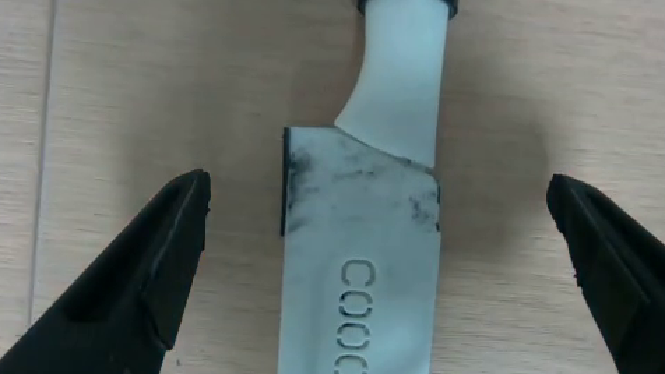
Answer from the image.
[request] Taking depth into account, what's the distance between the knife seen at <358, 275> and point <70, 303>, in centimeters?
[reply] ~7.3 centimeters
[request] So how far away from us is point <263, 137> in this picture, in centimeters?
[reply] ~15.0 centimeters
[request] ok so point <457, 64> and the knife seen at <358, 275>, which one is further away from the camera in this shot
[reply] point <457, 64>
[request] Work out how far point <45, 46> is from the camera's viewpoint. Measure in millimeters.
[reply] ~148 millimeters
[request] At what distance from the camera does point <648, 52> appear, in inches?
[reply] ~5.9 inches
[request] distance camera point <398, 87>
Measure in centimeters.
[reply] ~13.4 centimeters
